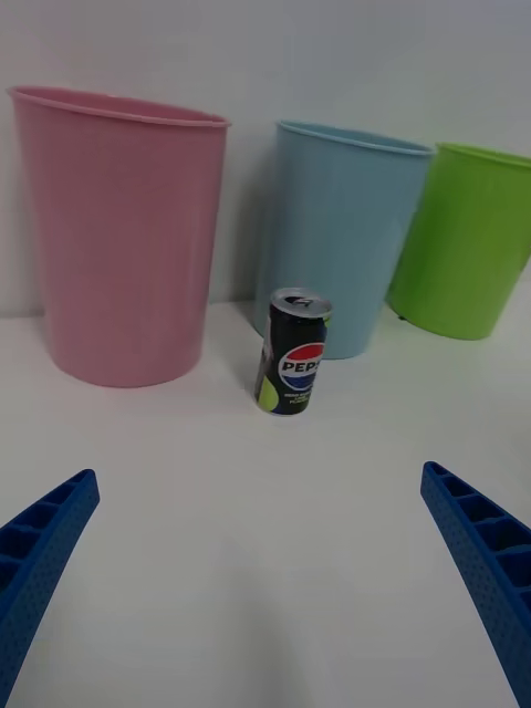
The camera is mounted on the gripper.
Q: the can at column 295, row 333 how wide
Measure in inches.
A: I'd say 2.0 in.
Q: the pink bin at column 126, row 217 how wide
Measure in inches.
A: I'd say 5.5 in.
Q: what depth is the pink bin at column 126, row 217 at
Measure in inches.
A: It's 12.3 in away.
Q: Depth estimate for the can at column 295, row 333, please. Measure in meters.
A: I'd say 0.346 m.
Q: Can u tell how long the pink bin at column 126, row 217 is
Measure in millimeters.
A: Around 261 mm, longest side.
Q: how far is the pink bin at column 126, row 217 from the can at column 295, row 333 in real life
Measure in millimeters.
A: About 153 mm, straight-line.
